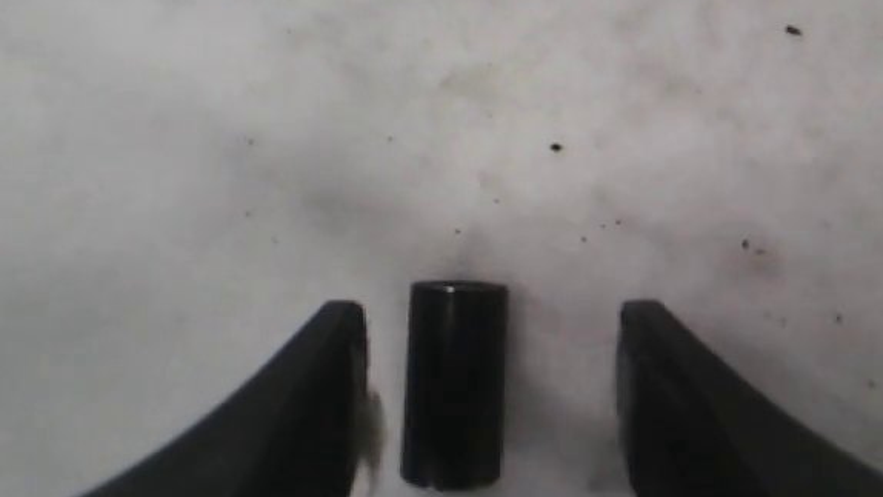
Q1. The length of the sleeve at pixel [457, 386] is what?
(A) 1.0cm (B) 3.5cm (C) 1.8cm
A1. (B) 3.5cm

Q2. For a two-finger grasp, how wide is the sleeve at pixel [457, 386], in cm?
A2. 1.7cm

Q3. Could you estimate how far the sleeve at pixel [457, 386] is from the camera?
(A) 60.6cm (B) 132.0cm (C) 12.8cm (D) 27.8cm
A3. (C) 12.8cm

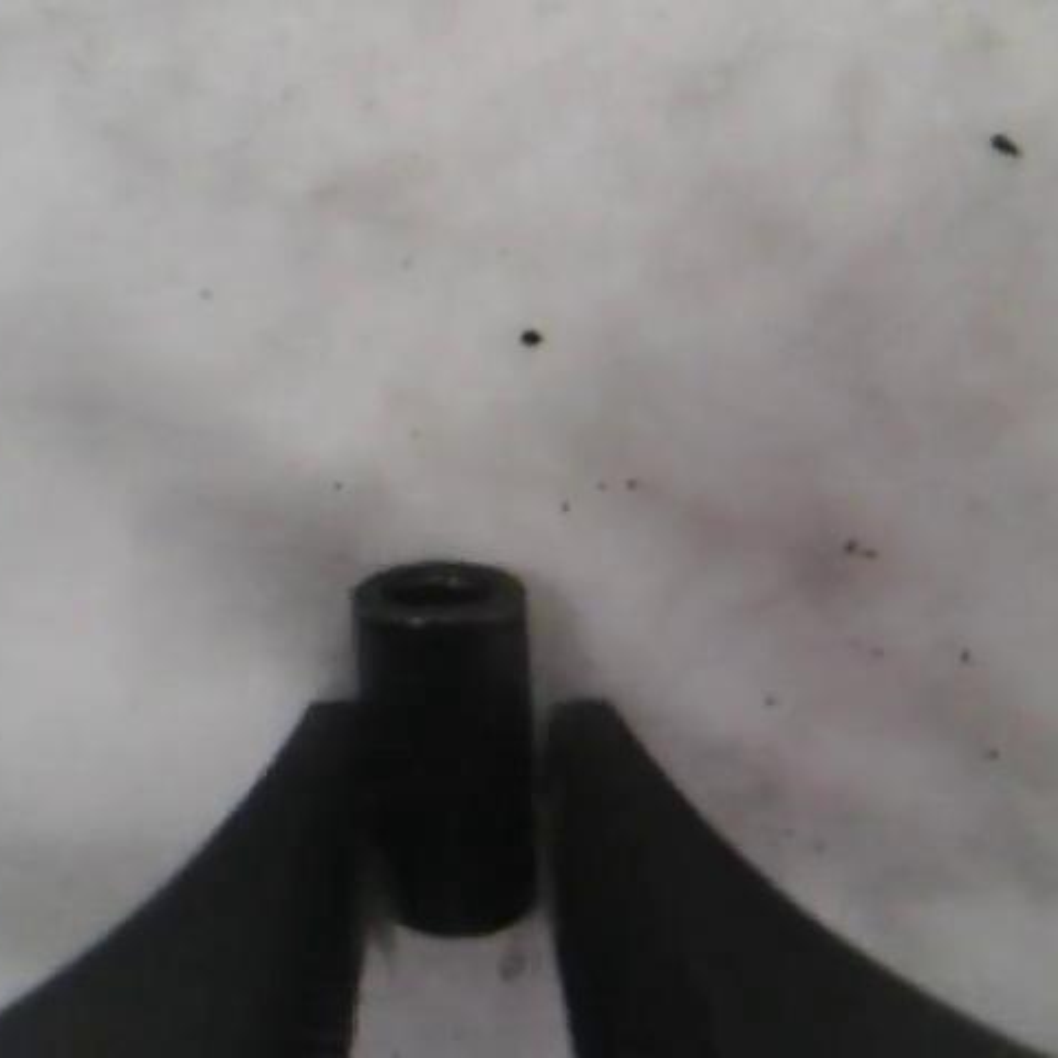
Q4. The length of the short black sleeve at pixel [441, 649] is what?
(A) 3.7cm (B) 5.7cm
A4. (A) 3.7cm

Q5. For a two-finger grasp, how wide is the short black sleeve at pixel [441, 649], in cm?
A5. 1.6cm

Q6. Could you estimate how far the short black sleeve at pixel [441, 649] is from the camera?
(A) 10.3cm (B) 17.1cm (C) 3.7cm (D) 6.2cm
A6. (A) 10.3cm

